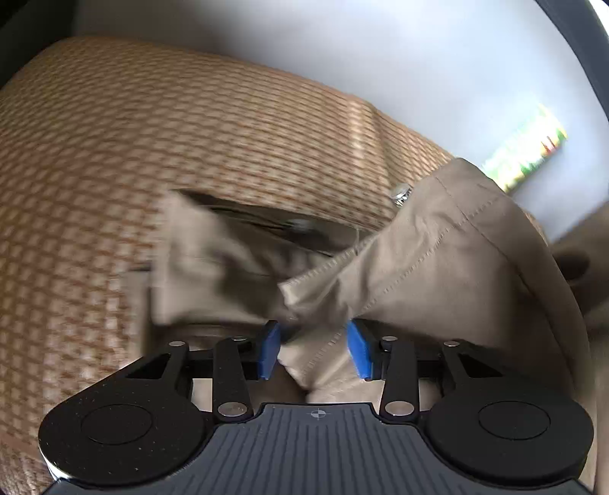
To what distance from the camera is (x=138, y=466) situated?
0.04m

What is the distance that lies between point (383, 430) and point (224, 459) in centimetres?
3.4

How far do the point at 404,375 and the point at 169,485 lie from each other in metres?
0.07

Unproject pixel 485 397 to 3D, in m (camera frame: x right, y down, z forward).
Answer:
(0.045, 0.035, 0.057)

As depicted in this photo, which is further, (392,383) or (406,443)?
(392,383)

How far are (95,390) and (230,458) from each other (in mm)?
45

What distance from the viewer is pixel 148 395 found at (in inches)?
2.33

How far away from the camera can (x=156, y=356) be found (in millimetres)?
82

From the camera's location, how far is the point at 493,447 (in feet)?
0.13

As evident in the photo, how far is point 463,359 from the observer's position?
0.270 ft

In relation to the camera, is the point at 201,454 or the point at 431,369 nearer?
the point at 201,454

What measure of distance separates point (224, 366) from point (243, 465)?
0.04m

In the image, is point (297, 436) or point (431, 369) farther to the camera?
point (431, 369)

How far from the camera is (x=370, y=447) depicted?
0.05 m

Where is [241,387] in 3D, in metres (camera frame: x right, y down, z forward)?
(-0.019, 0.034, 0.069)

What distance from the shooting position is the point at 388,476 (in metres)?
0.04

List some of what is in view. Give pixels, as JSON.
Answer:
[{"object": "khaki trousers", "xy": [438, 259]}, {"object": "woven rattan seat mat", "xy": [190, 126]}, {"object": "metal button", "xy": [400, 192]}]

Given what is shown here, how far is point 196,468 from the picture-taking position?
0.04m
